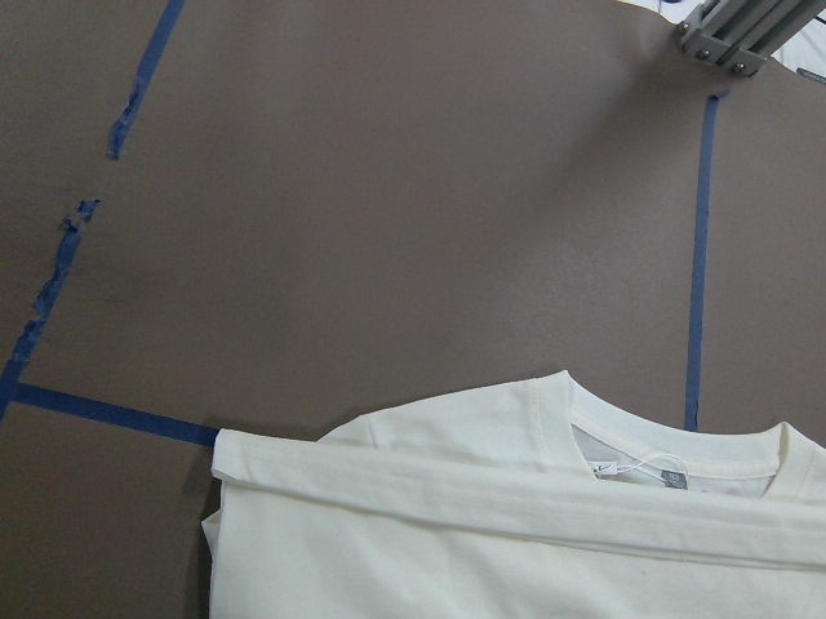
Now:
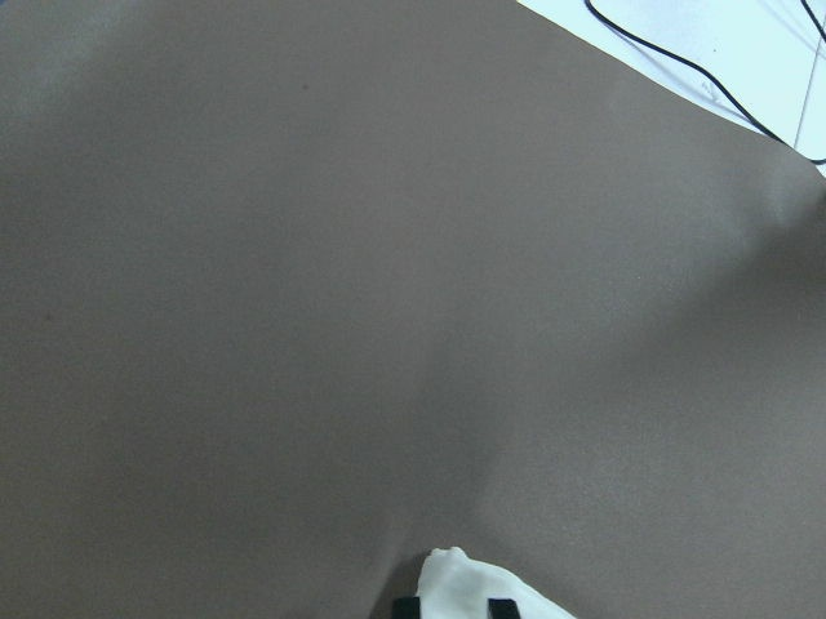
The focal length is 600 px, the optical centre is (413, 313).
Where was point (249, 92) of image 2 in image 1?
[327, 52]
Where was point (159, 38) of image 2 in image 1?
[264, 30]
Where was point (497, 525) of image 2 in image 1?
[526, 253]
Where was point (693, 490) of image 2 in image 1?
[618, 218]
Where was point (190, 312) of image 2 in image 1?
[347, 184]
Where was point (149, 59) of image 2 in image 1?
[265, 45]
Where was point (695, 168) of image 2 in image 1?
[590, 36]
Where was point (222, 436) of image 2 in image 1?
[386, 239]
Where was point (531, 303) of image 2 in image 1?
[515, 140]
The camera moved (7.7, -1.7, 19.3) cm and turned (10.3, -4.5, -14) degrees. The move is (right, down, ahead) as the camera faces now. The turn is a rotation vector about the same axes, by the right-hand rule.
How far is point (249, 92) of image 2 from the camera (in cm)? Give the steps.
In image 1: (327, 52)
Lens distortion: small
Without the rotation = (327, 52) rotated by (-10.3, 4.5, 14) degrees = (427, 166)
Disparity in x = 427 - 249 = 178 px
Pixels from centre = 427 - 413 = 14 px
Depth = (focal length * move right - pixels from centre * move ahead) / disparity = (600 * 7.7 - 14 * 19.3) / 178 = (4620 - 270.2) / 178 = 4349.8 / 178 = 24.4 cm
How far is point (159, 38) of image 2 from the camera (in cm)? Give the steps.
In image 1: (264, 30)
Lens distortion: small
Without the rotation = (264, 30) rotated by (-10.3, 4.5, 14) degrees = (375, 135)
Disparity in x = 375 - 159 = 216 px
Pixels from centre = 375 - 413 = -38 px
Depth = (focal length * move right - pixels from centre * move ahead) / disparity = (600 * 7.7 - (-38) * 19.3) / 216 = (4620 - (-733.4)) / 216 = 5353.4 / 216 = 24.8 cm
